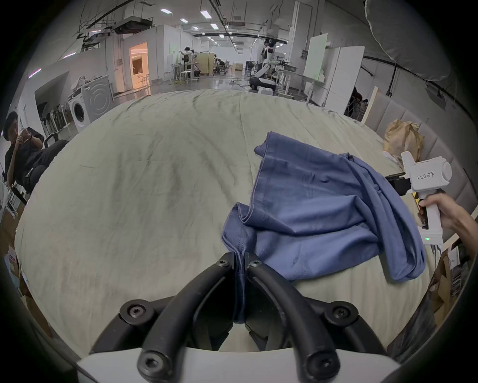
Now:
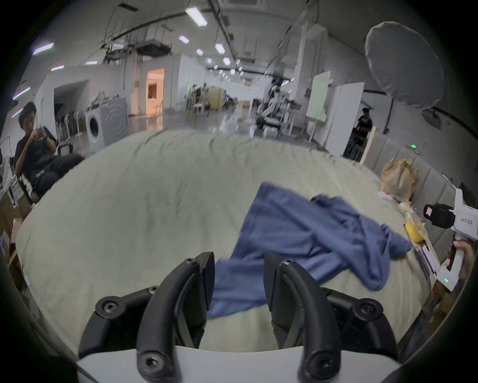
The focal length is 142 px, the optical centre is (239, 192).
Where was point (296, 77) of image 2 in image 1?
[291, 39]
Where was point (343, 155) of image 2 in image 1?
[344, 114]
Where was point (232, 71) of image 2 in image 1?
[221, 36]
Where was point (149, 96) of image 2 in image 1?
[135, 72]
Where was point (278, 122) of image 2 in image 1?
[274, 82]
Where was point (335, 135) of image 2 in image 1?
[334, 97]
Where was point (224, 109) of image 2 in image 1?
[215, 73]
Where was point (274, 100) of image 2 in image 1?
[268, 60]
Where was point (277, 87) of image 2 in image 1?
[270, 47]
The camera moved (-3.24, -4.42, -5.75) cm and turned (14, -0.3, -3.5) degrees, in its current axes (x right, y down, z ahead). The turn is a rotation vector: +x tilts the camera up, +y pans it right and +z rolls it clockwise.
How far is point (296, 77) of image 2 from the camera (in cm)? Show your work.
Same point in image 1: (291, 39)
Lens distortion: too large to triangulate
Depth ≈ 410.6 cm
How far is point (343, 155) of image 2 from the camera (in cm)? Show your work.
Same point in image 1: (344, 114)
Lens distortion: too large to triangulate
Depth ≈ 230.3 cm
